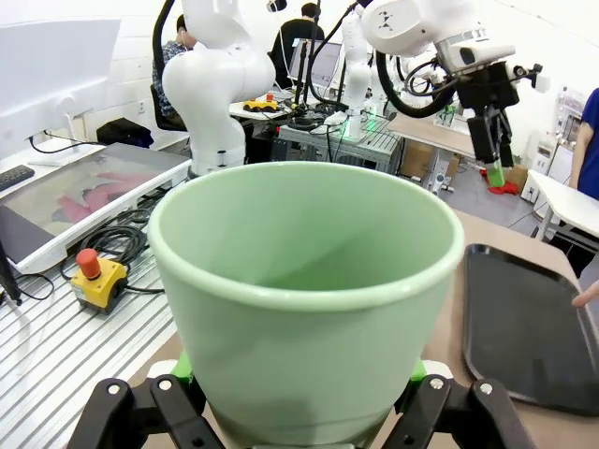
Does the gap between the lens and the spot at (506, 48) exceed 20 centimetres? Reply YES or NO. -> YES
Find out if the tumbler at (305, 308) is farther than 9 centimetres from the camera
Reply YES or NO. -> NO
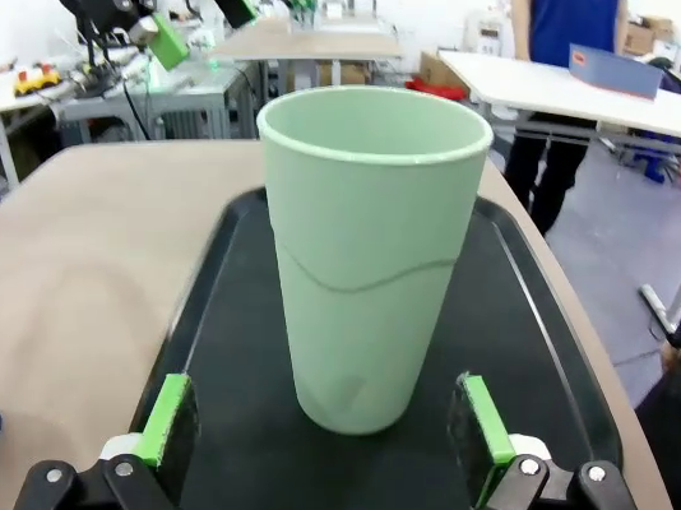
Does the gap between the lens and the pale mint-green tumbler at (375, 256) exceed 8 centimetres? Reply YES or NO. -> YES
Find out if the spot at (176, 318) is farther than 10 centimetres from the camera
Reply YES or NO. -> YES
